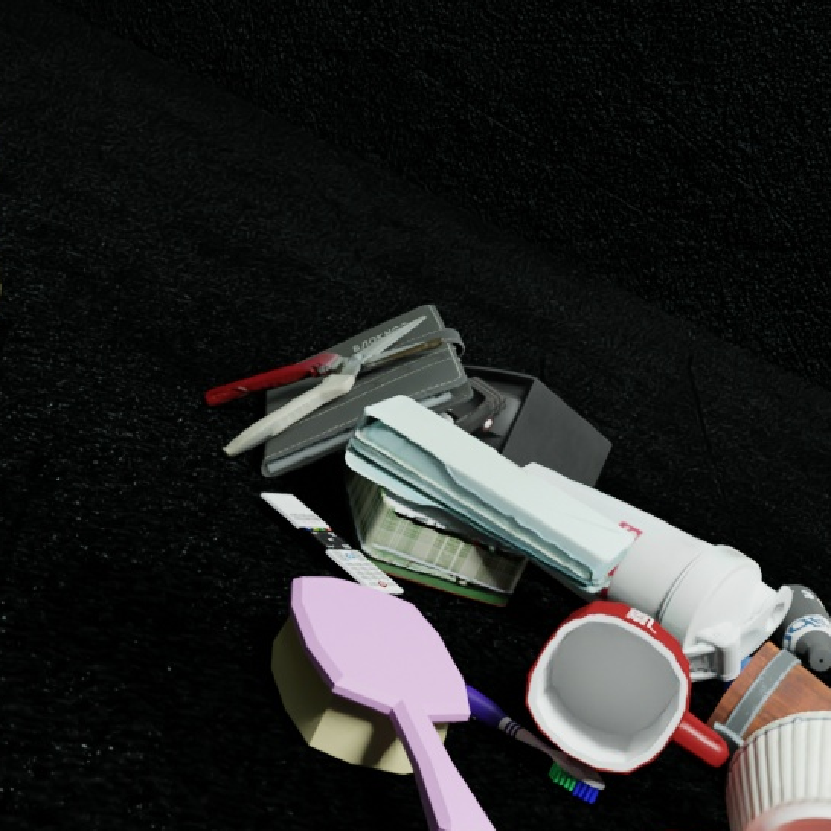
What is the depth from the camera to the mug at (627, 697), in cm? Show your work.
Edges: (528, 674), (728, 757)
Actual size parallel to the image plane ≈ 12.2 cm
Size in pixels = √((728 - 528)² + (757 - 674)²) = 217 px
Focal length ≈ 1400 px
Depth = focal length · actual size / size in pixels = 1400 · 12.2 / 217 = 78.7 cm
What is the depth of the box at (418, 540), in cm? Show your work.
Edges: (344, 487), (521, 578)
Actual size parallel to the image plane ≈ 14.5 cm
Size in pixels = √((521 - 344)² + (578 - 487)²) = 199 px
Depth = focal length · actual size / size in pixels = 1400 · 14.5 / 199 = 102.0 cm
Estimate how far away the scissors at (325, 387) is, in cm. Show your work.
Edges: (207, 397), (432, 309)
Actual size parallel to the image plane ≈ 18.2 cm
Size in pixels = √((432 - 207)² + (397 - 309)²) = 242 px
Depth = focal length · actual size / size in pixels = 1400 · 18.2 / 242 = 105.3 cm
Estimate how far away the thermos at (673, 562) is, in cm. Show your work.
Edges: (528, 463), (752, 655)
Actual size parallel to the image plane ≈ 21.7 cm
Size in pixels = √((752 - 528)² + (655 - 463)²) = 295 px
Depth = focal length · actual size / size in pixels = 1400 · 21.7 / 295 = 103.0 cm
